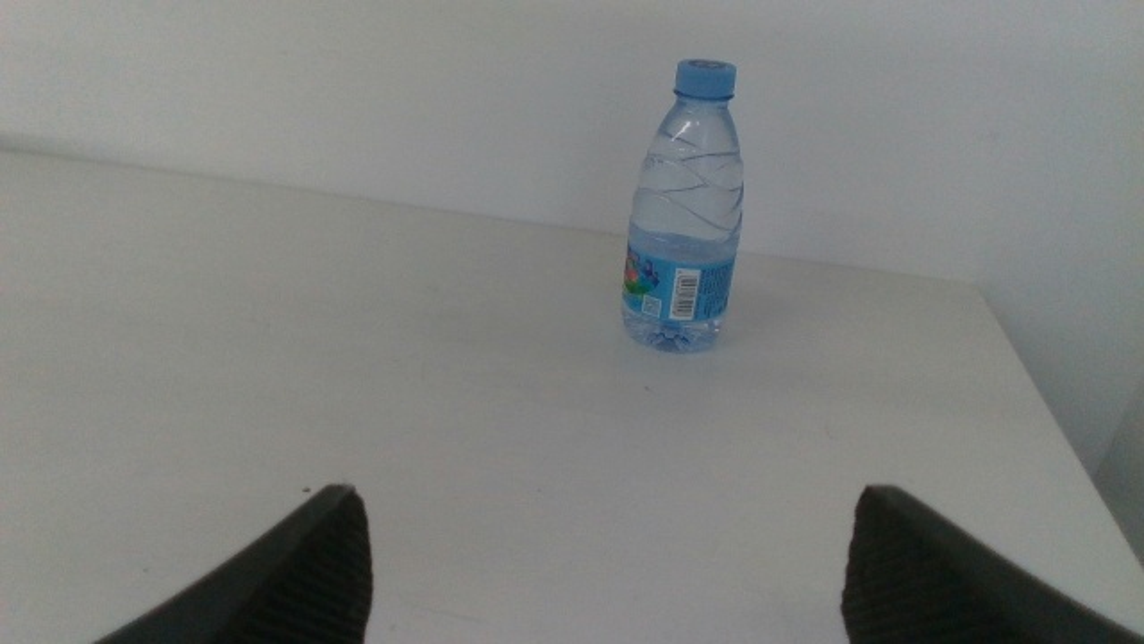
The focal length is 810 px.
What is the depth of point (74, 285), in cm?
50.7
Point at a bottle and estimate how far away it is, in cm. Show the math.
Position in the image: (685, 222)
Edge pixels: (667, 349), (708, 62)
Size in the image = sqrt((708 - 667)**2 + (349 - 62)**2) = 290 px
True size ~ 16.7 cm
Depth = focal length * true size / size in the image = 810 * 16.7 / 290 = 46.6 cm
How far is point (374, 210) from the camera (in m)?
0.66
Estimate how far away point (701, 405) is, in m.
0.45
